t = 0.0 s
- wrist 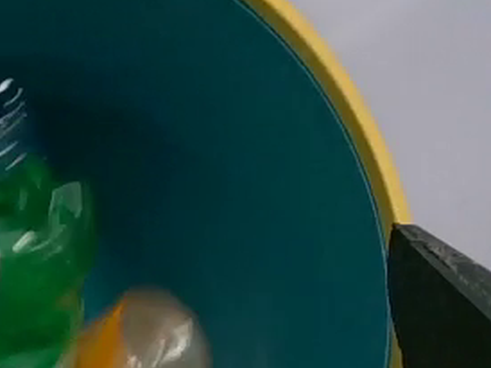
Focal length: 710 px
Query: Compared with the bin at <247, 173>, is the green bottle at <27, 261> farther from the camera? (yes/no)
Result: No
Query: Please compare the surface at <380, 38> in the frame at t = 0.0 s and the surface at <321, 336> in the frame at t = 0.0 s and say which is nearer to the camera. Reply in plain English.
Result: The surface at <321, 336> in the frame at t = 0.0 s.
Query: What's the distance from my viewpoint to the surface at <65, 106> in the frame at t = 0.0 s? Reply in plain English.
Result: 34.9 cm, roughly.
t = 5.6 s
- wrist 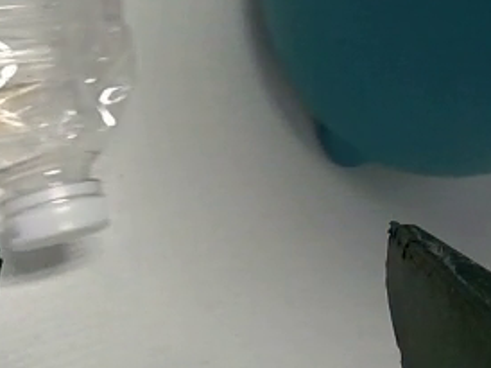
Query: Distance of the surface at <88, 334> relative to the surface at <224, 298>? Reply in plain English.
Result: Just about 6.9 cm.
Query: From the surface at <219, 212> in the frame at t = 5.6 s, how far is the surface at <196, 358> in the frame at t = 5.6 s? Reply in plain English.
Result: Approximately 7.1 cm.
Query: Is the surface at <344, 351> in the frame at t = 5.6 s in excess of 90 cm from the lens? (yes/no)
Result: No
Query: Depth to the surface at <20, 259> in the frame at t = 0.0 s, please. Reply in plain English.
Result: It's 29.2 cm away.
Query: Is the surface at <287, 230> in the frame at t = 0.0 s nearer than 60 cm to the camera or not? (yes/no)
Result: Yes
